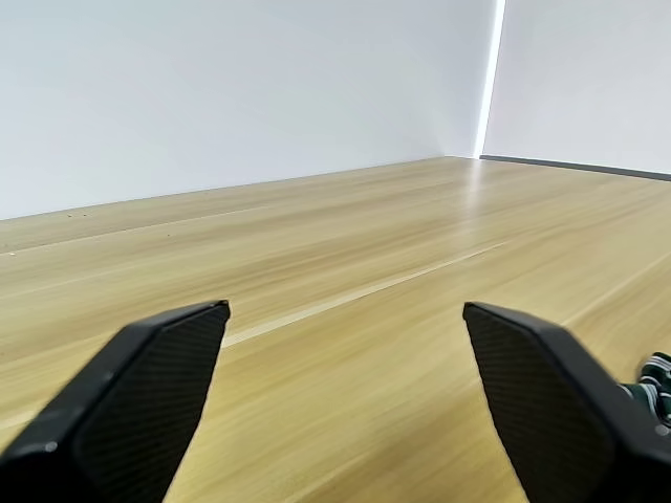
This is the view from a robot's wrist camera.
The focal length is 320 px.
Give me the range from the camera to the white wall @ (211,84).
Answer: around 20.6 inches
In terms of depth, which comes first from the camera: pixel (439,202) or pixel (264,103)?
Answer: pixel (439,202)
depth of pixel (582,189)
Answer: around 20.7 inches
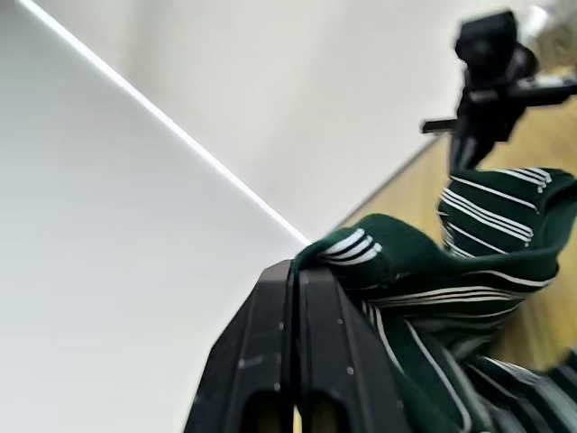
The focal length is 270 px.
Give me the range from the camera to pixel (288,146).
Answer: around 36.4 inches
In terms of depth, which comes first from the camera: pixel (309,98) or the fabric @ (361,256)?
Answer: the fabric @ (361,256)
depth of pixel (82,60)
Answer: around 36.8 inches
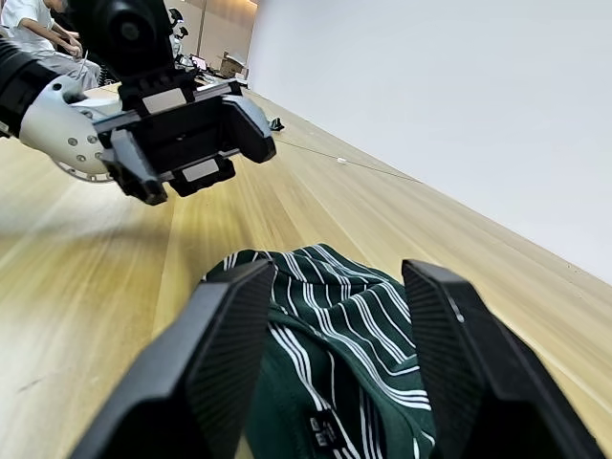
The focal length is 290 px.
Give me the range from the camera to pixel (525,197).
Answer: around 26.5 inches
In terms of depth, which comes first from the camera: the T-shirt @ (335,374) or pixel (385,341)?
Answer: the T-shirt @ (335,374)
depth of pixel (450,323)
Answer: around 2.6 inches
